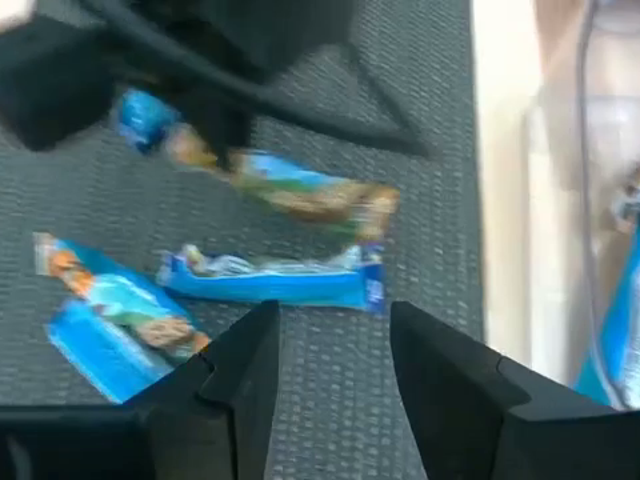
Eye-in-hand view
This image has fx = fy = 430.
> How far from the camera would you say point (x=299, y=190) is?
0.239m
> Can you tell if the bar at (x=294, y=187) is more than 0.49m away from the camera?
no
> Give me the range from the camera to point (x=76, y=79).
0.139m
> between point (x=547, y=344) and point (x=331, y=28) which is further from camera
point (x=547, y=344)
> Could you estimate how far point (x=11, y=370) is from the camera?
0.256m
> Say the depth of point (x=216, y=412).
0.055m
> If I'm looking through this camera, how far away is point (x=632, y=284)?
0.248m
